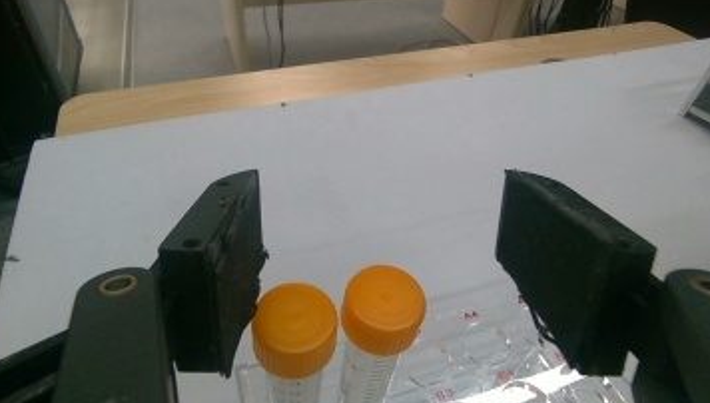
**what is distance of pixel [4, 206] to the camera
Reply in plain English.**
Pixel [4, 206] lies at roughly 116 cm from the camera.

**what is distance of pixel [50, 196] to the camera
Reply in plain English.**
Pixel [50, 196] lies at roughly 29 cm from the camera.

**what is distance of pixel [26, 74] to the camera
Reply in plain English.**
Pixel [26, 74] lies at roughly 115 cm from the camera.

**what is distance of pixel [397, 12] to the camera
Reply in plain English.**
Pixel [397, 12] lies at roughly 228 cm from the camera.

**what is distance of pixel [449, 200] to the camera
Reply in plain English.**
Pixel [449, 200] lies at roughly 32 cm from the camera.

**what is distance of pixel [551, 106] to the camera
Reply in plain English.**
Pixel [551, 106] lies at roughly 42 cm from the camera.

